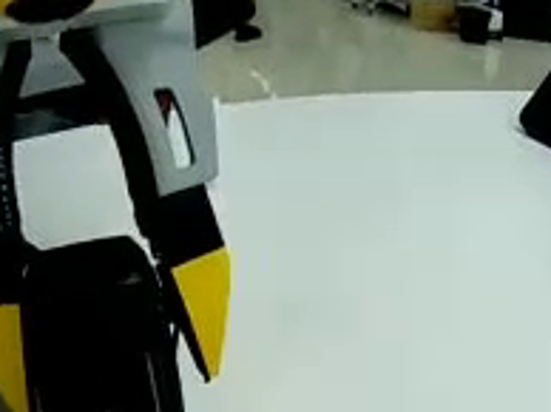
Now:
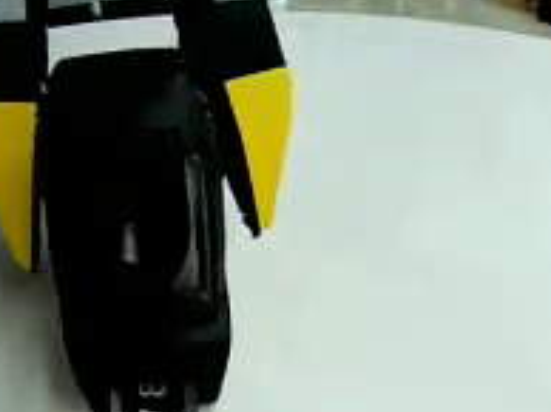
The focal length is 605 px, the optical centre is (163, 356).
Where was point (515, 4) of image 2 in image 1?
[436, 26]
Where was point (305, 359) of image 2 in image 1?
out of view
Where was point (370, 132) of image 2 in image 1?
[303, 230]
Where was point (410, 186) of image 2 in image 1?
[343, 283]
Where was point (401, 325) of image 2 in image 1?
out of view
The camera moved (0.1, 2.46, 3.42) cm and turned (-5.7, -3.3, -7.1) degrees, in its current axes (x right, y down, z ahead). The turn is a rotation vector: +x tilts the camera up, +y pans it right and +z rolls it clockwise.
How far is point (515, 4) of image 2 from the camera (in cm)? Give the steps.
In image 1: (436, 26)
Lens distortion: too large to triangulate
Depth ≈ 330.5 cm
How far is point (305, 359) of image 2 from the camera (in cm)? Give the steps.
In image 1: out of view, so can't triangulate
Depth ≈ 18.4 cm
